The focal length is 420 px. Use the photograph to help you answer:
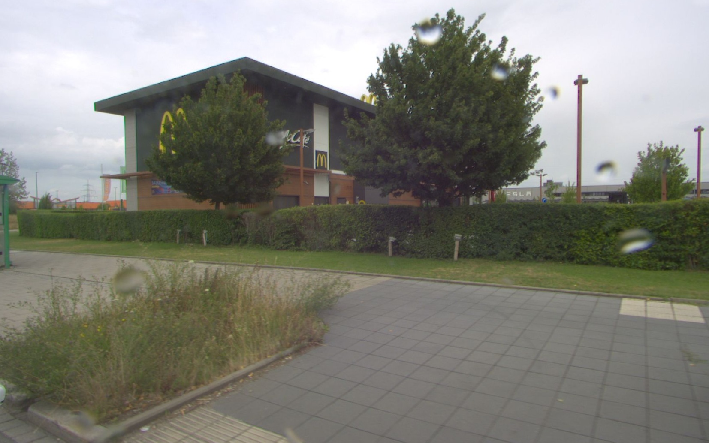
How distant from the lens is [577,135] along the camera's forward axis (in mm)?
14297

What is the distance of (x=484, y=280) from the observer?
7.60m

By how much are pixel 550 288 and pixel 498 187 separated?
5059 mm

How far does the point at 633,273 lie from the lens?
7.92m

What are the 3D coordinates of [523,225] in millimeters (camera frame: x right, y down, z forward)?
(4123, 93, 10088)

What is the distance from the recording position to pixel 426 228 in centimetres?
1127

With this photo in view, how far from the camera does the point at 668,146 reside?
23271mm

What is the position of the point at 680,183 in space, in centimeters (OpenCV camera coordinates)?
(1849, -205, 2292)

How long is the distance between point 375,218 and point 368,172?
2801 millimetres

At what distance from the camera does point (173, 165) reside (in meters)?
16.3

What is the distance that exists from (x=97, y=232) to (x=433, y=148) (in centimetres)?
1969

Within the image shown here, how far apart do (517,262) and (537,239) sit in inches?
28.2

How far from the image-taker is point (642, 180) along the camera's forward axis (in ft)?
77.3

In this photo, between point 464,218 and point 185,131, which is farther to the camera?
point 185,131

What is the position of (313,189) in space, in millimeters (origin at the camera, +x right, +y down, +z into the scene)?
(-2860, -2141, 29720)

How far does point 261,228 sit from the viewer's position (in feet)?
51.2

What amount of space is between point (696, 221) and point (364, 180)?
7318 mm

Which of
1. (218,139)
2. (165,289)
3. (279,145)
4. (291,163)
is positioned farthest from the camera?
(291,163)

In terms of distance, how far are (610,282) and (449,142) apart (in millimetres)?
4330

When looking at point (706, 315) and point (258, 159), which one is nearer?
point (706, 315)

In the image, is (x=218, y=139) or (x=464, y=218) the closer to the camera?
(x=464, y=218)

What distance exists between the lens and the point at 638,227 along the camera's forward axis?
8744 millimetres

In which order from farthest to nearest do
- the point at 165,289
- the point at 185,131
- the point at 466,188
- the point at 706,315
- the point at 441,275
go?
the point at 185,131 > the point at 466,188 > the point at 441,275 > the point at 165,289 > the point at 706,315
